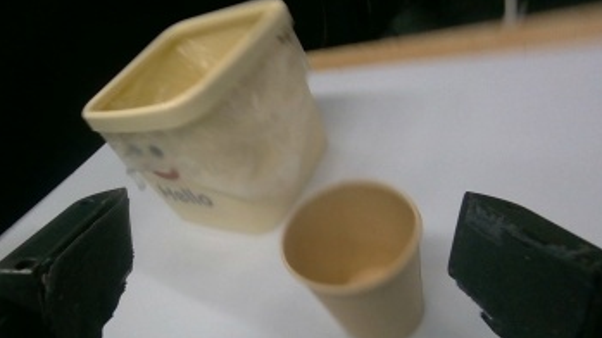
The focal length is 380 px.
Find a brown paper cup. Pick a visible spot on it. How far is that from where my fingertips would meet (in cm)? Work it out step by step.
Where the fingertips would meet: pixel (282, 213), depth ≈ 11.2 cm
Brown paper cup: pixel (351, 238), depth ≈ 24.6 cm
Forward = object depth − fingertip depth = 24.6 − 11.2 = 13.4 cm
Right of the fingertips ≈ 5.5 cm
Down from the fingertips ≈ 2.5 cm
Distance = √(forward² + right² + down²) = √(13.4² + 5.5² + 2.5²) = 14.7 cm
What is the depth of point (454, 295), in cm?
22.9
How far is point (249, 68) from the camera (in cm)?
27.6
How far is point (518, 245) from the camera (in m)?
0.07
